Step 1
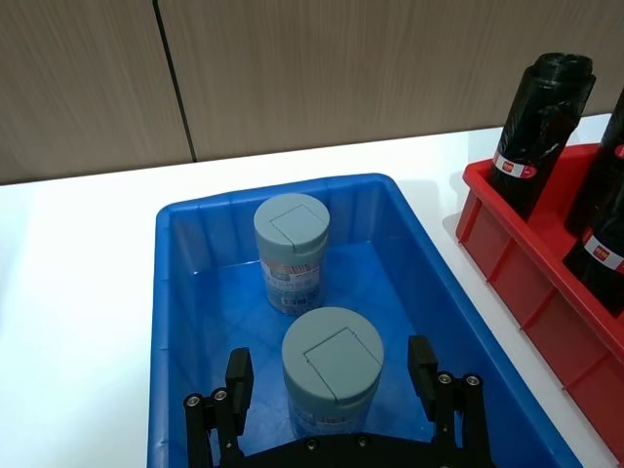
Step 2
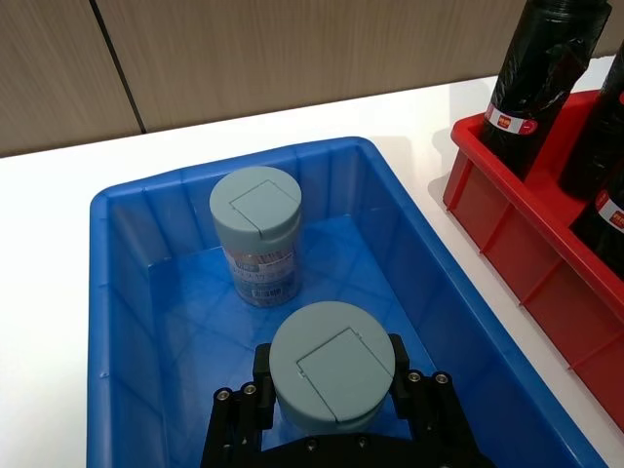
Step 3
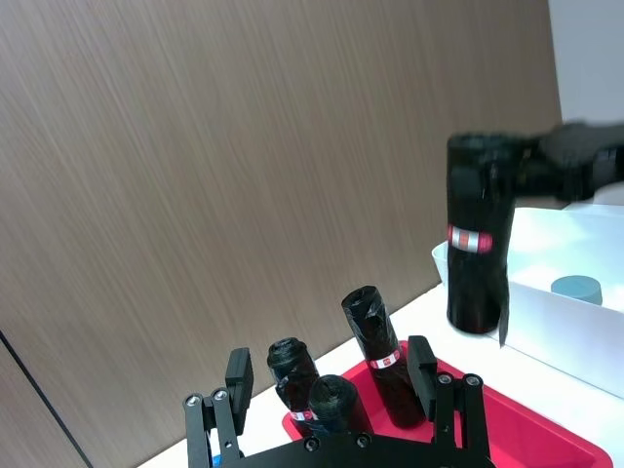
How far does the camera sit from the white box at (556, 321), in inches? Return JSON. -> {"result_in": 16.0}
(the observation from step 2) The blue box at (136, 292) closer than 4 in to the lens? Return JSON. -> {"result": false}
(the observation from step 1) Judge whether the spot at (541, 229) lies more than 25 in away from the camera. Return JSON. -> {"result": false}
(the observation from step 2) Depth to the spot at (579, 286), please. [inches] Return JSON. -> {"result_in": 8.2}
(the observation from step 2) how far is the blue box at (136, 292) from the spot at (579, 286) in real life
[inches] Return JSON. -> {"result_in": 9.7}
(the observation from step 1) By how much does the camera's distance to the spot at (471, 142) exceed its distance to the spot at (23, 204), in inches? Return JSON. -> {"result_in": 3.7}
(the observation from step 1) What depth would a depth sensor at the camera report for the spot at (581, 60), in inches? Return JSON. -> {"result_in": 9.0}
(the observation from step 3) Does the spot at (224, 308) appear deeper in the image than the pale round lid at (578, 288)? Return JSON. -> {"result": true}
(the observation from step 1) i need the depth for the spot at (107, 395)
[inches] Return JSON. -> {"result_in": 9.8}
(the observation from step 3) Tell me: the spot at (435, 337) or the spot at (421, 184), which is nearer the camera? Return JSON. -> {"result": "spot at (435, 337)"}
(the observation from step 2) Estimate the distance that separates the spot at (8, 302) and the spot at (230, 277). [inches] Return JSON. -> {"result_in": 5.9}
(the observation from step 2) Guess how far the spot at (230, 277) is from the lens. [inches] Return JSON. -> {"result_in": 10.3}
